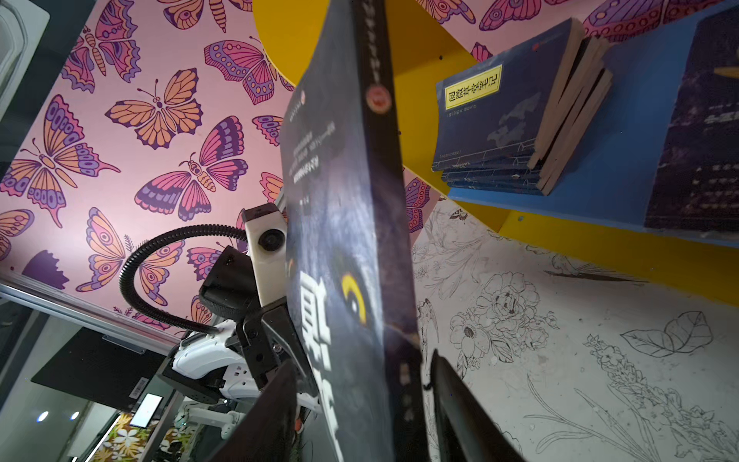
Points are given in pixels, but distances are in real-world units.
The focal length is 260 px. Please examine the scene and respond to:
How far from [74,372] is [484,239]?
1067mm

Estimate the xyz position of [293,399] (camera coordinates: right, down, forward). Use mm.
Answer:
(-23, 55, 88)

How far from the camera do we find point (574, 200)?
0.820 feet

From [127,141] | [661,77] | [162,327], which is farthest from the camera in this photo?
[162,327]

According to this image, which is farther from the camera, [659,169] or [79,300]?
[79,300]

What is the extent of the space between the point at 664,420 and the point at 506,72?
361 mm

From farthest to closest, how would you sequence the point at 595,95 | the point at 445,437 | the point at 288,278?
the point at 595,95 > the point at 288,278 > the point at 445,437

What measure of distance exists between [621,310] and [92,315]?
1.05 meters

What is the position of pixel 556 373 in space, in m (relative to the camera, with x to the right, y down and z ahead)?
(0.240, 0.173, 0.323)

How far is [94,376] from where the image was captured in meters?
0.70

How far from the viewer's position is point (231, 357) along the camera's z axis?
370mm

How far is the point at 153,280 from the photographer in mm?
694

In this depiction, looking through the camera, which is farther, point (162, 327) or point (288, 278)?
point (162, 327)

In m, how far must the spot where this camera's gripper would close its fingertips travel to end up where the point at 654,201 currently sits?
0.25

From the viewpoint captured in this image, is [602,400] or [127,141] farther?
[127,141]

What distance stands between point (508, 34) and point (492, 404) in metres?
0.68

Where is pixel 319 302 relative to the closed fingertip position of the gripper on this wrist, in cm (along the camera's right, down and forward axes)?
(-1.8, -1.8, 2.3)

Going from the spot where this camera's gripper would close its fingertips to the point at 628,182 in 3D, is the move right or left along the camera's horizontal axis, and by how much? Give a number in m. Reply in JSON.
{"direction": "right", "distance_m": 0.223}

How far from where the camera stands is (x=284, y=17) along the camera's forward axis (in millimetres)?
349

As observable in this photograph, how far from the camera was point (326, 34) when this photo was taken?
8.9 centimetres

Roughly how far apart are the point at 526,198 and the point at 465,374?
0.956 feet

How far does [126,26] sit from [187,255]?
525 mm

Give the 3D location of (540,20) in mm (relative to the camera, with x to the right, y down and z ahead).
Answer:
(349, -376, 510)

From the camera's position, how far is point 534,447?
0.31 meters

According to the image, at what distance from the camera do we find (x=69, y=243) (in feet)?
2.11

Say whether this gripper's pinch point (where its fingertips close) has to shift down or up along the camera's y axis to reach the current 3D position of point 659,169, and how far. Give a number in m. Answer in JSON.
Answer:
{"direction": "up", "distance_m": 0.090}

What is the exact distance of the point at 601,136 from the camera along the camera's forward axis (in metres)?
0.26
